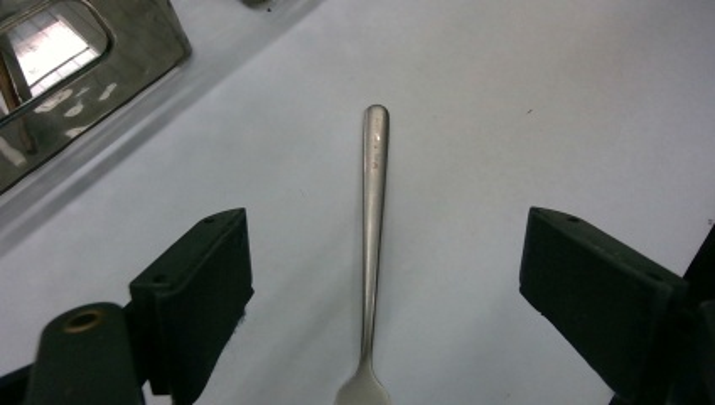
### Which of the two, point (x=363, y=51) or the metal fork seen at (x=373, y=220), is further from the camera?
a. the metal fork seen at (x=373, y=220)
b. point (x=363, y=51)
b

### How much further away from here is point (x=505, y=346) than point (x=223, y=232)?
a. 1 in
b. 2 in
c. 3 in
c

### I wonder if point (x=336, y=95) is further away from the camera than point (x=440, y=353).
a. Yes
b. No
a

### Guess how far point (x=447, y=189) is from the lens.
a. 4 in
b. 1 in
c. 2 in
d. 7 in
d

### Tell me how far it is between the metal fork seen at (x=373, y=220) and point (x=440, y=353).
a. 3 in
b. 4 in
a

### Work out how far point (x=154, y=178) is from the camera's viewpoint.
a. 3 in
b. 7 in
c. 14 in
b

